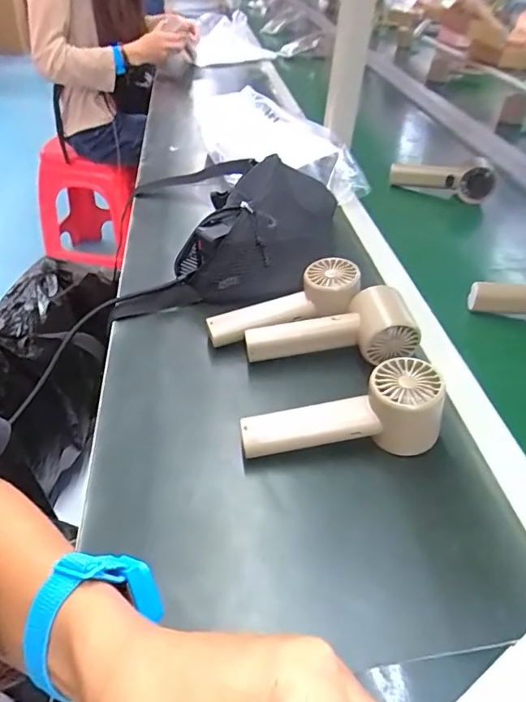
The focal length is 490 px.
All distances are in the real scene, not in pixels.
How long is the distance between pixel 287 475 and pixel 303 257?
26.9cm

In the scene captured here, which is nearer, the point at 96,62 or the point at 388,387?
the point at 388,387

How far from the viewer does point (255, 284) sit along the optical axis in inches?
21.12

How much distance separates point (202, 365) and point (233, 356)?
32mm

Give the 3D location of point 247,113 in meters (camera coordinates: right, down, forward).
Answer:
(-0.026, -0.418, 0.855)

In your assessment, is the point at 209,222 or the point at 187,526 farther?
the point at 209,222

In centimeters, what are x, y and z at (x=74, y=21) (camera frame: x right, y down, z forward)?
(-49.7, -86.7, 128.1)

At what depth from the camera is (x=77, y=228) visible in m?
1.898

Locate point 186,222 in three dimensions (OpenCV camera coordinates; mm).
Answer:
(-116, -195, 737)

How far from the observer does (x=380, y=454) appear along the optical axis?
0.389m

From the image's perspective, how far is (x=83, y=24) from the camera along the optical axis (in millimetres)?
1274

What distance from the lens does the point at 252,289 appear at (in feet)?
1.762

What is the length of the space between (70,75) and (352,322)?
1.254 meters

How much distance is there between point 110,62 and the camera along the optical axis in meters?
1.269

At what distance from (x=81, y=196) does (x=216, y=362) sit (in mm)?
1589

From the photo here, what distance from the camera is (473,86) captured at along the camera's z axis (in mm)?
1467

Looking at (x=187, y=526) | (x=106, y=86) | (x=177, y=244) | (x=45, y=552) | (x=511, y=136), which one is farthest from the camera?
(x=106, y=86)

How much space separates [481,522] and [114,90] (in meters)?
1.375

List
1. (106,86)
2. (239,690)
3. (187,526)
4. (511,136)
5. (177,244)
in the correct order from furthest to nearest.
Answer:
(106,86), (511,136), (177,244), (187,526), (239,690)

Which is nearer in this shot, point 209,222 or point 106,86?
point 209,222

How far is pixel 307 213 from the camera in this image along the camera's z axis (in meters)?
0.589

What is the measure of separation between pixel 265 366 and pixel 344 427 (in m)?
0.116

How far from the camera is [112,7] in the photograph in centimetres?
128.0
